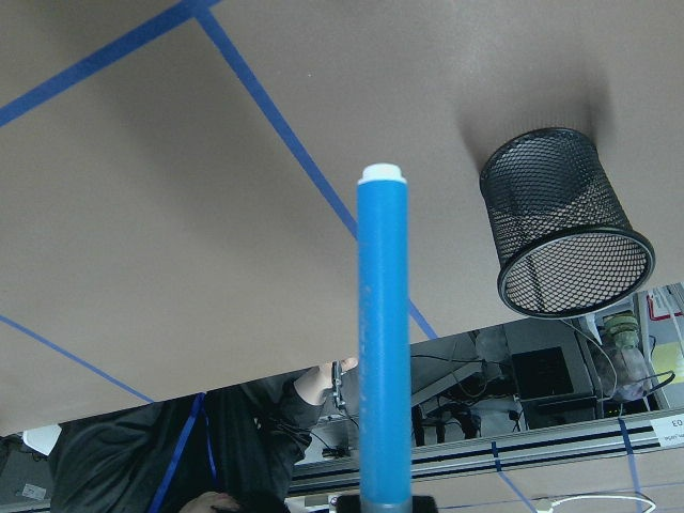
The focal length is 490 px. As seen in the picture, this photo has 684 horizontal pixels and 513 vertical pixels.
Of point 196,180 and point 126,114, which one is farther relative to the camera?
point 196,180

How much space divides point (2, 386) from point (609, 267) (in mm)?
758

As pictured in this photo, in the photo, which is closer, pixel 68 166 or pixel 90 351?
pixel 68 166

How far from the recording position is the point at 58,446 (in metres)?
0.864

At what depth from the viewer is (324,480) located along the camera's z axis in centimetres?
117.2

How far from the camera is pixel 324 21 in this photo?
0.925 feet

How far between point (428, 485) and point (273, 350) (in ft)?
2.361

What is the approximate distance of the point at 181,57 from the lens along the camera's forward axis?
300 millimetres

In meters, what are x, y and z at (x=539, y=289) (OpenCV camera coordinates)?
(0.139, 0.024, 0.347)

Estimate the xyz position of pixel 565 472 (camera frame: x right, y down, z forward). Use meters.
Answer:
(0.462, 0.451, 1.017)

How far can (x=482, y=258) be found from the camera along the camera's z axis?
0.442 metres

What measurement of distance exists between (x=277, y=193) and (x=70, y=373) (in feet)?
1.462

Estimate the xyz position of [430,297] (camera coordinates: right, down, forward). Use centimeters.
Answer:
(8.8, 4.3, 49.2)

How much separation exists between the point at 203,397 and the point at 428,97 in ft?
2.990

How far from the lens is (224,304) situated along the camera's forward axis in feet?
1.664

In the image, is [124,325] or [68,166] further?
[124,325]

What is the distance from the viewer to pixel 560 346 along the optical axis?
1.565 m

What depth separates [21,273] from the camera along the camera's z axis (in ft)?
1.557

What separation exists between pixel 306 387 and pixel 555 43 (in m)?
0.958

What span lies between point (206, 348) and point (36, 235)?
0.733ft

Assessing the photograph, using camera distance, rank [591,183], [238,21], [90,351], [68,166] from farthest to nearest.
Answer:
[90,351], [68,166], [591,183], [238,21]

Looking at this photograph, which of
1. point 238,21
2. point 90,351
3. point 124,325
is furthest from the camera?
point 90,351

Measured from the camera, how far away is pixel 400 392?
0.420 ft
